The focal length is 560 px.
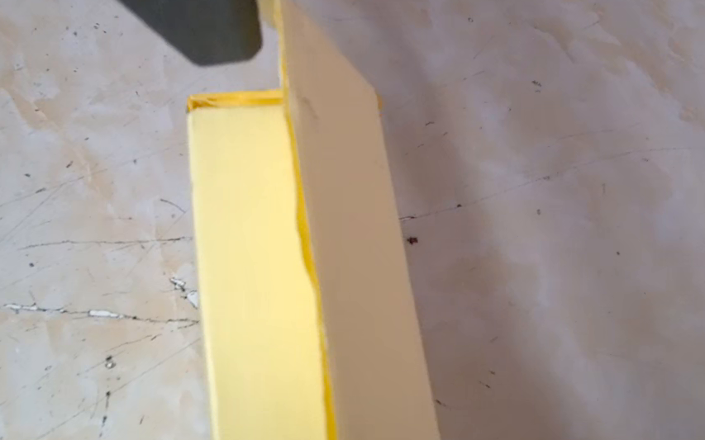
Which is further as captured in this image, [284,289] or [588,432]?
[588,432]

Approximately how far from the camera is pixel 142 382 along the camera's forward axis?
190 mm

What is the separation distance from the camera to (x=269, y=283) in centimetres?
9.3

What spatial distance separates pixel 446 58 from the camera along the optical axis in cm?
25.2

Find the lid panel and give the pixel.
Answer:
[361,287]

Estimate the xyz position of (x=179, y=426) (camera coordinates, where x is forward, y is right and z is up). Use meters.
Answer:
(0.188, -0.059, -0.066)

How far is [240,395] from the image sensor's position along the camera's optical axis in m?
0.089

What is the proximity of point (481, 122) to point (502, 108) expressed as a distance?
0.042ft

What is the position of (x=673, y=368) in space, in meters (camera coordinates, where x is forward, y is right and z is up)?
(0.227, 0.127, -0.055)

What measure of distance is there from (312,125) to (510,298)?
0.148 m

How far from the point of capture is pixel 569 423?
21.3 cm

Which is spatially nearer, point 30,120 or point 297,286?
point 297,286

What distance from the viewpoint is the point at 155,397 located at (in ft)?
0.621

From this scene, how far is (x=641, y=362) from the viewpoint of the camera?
8.87 inches

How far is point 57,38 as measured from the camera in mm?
222

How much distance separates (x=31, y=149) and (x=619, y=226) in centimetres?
23.9

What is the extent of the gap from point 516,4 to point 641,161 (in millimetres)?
89

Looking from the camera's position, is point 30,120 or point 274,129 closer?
point 274,129
